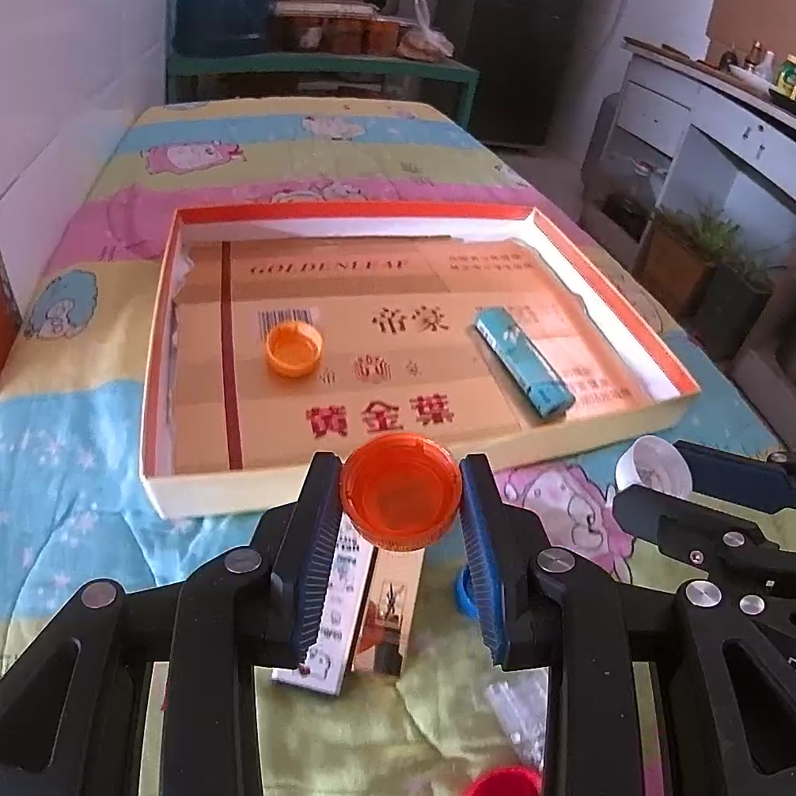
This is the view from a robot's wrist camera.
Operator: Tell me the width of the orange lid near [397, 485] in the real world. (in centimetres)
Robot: 3.0
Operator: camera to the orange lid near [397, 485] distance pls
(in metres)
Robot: 0.122
